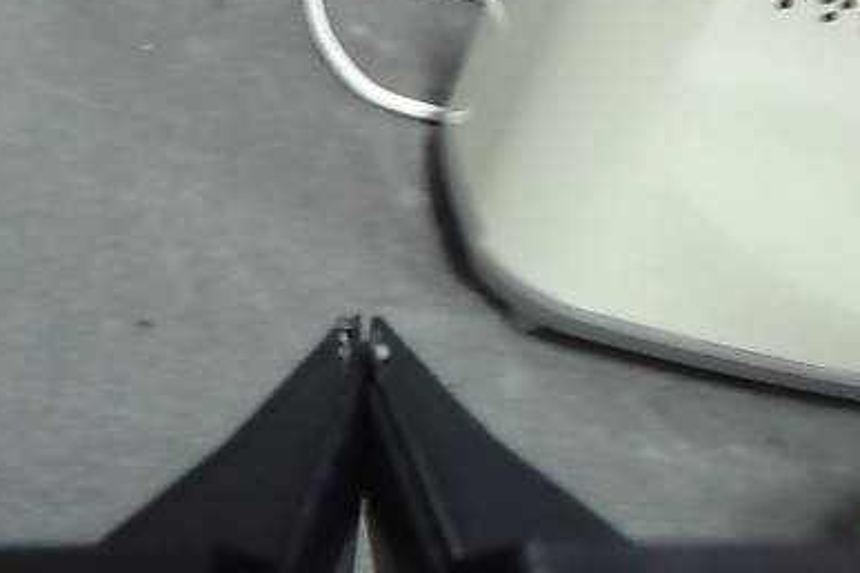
**Estimate the distance between the camera and the toaster.**
~303 mm

**Where does the toaster sit, left or right, with respect to the gripper?**
right

